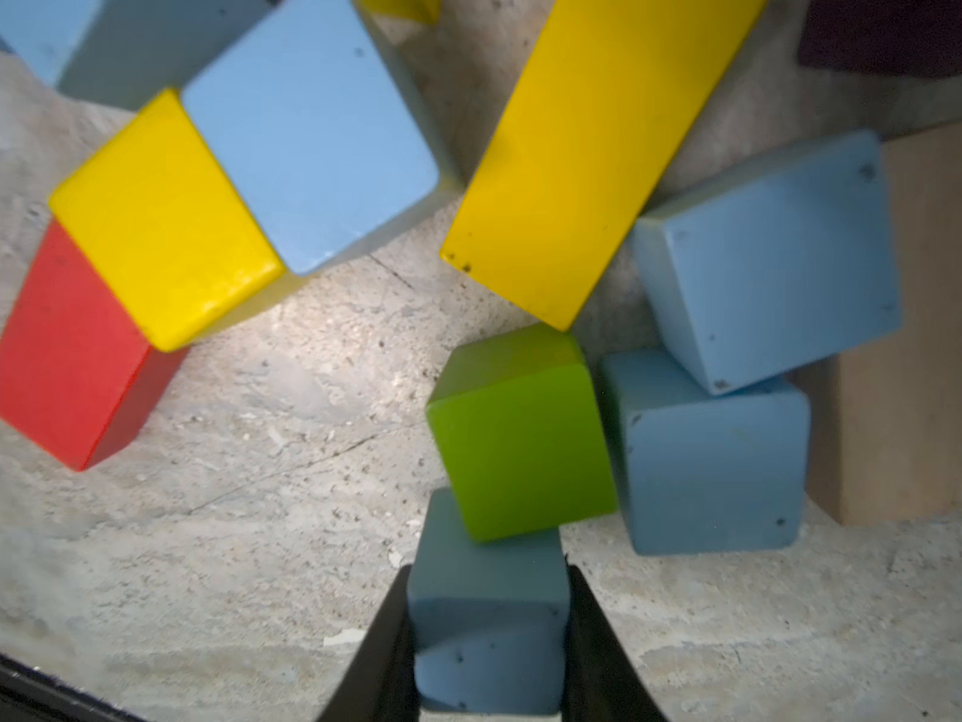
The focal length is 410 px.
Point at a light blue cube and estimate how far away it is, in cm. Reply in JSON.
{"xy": [487, 595], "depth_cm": 7.3}
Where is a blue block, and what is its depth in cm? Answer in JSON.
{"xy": [764, 257], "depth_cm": 6.1}
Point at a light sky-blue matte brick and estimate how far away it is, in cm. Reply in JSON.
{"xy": [110, 51], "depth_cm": 6.3}
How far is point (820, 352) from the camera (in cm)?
6.5
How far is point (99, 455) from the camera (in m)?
0.104
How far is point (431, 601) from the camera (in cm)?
7.2
